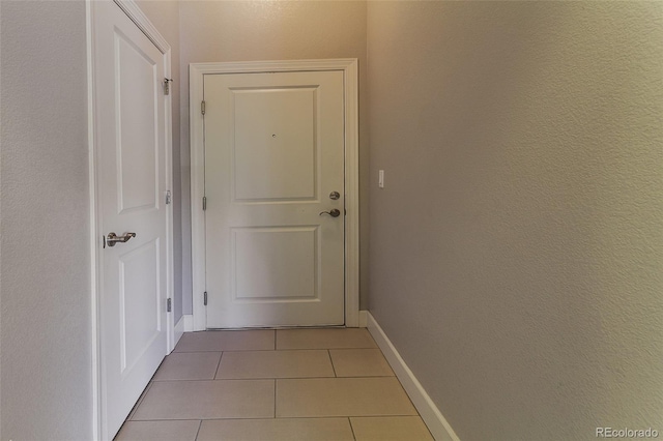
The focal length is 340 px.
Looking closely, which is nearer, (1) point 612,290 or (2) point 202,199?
(1) point 612,290

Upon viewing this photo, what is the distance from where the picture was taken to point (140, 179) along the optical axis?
69.6 inches

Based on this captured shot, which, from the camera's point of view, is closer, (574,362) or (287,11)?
(574,362)

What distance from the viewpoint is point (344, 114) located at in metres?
2.50

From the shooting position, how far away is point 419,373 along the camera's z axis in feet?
5.30

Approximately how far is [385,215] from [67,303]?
1.61 metres

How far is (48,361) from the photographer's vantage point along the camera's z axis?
1.05 metres

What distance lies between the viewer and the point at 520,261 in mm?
919

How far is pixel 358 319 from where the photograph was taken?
102 inches

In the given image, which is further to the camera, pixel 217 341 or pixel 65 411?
pixel 217 341

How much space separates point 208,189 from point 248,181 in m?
0.29

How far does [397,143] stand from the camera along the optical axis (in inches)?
74.5

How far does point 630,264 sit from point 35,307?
149 cm

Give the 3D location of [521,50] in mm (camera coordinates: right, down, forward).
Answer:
(507, -455, 905)

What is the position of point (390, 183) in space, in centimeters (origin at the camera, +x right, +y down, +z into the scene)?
(35, -22, 204)

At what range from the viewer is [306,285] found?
2.57 m

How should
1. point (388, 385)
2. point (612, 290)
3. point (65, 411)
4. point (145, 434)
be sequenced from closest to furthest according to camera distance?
point (612, 290), point (65, 411), point (145, 434), point (388, 385)

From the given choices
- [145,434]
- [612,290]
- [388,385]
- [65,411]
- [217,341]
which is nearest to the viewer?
[612,290]

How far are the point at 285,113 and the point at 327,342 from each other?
5.43 feet

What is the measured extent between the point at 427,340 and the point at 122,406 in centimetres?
140

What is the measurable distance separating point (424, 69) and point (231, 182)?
156 cm

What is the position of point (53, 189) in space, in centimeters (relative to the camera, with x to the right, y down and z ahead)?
(-89, -10, 108)

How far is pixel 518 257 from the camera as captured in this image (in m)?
0.93
